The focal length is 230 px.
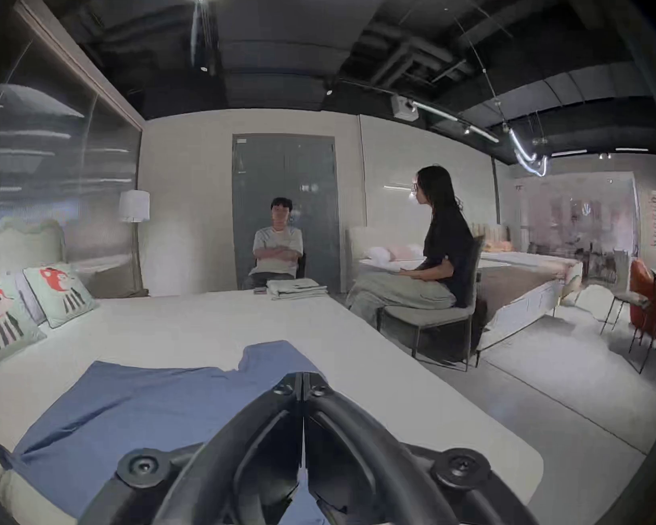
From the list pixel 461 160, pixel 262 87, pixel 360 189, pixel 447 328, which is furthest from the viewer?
pixel 461 160

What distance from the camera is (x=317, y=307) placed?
0.999 m

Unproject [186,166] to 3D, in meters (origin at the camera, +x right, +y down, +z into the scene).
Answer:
(-1.844, -1.318, 2.467)

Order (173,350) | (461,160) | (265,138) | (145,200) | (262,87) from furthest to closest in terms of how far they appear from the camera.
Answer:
(461,160) > (265,138) > (262,87) > (145,200) > (173,350)

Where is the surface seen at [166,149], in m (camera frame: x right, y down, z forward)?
(-2.163, -1.595, 2.340)

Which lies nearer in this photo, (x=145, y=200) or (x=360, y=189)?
(x=145, y=200)

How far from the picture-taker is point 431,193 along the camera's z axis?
1.127m

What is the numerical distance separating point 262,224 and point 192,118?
1901 mm

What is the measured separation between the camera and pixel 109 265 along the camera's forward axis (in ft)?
5.411

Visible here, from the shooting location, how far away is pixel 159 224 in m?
2.415

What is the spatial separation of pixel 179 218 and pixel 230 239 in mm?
756

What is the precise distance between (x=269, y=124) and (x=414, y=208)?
256.2 cm

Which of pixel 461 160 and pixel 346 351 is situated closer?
pixel 346 351

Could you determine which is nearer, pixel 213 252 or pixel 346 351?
pixel 346 351

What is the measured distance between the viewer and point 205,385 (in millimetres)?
398

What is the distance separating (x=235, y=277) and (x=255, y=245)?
3.562 ft

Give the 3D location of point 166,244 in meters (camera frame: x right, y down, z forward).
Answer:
(-2.101, -0.269, 2.467)

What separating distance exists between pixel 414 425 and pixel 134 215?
2626 mm

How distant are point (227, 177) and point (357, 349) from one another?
111.54 inches

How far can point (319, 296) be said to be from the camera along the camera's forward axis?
1.174 m

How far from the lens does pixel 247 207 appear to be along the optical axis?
2787 mm

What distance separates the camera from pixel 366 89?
3.145 m

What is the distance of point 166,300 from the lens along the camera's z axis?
3.601ft
